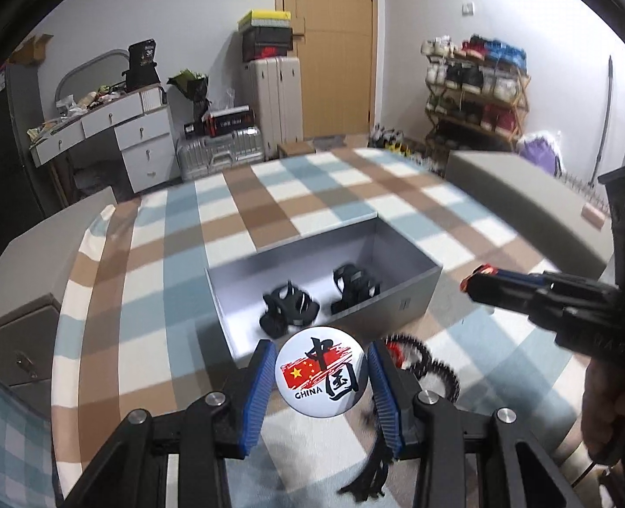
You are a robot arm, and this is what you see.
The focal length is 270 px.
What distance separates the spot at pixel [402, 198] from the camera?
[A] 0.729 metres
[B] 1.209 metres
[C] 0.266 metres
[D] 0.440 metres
D
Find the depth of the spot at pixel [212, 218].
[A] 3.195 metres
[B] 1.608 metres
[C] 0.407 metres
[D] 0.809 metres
C
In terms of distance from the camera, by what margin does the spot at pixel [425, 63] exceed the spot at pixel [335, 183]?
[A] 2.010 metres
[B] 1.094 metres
B
